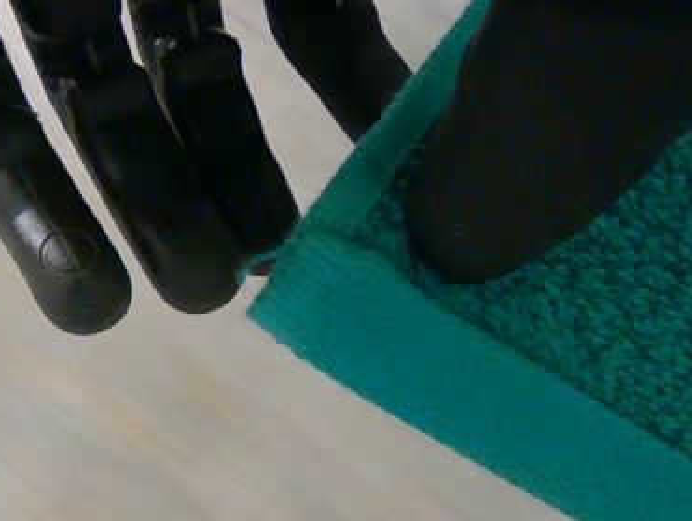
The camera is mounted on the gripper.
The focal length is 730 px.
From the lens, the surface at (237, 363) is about 0.523 m away.
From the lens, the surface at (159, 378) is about 0.521 m away.
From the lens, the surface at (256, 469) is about 0.508 m away.
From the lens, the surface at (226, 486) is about 0.506 m away.
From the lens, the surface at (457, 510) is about 0.501 m away.
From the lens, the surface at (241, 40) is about 0.571 m away.
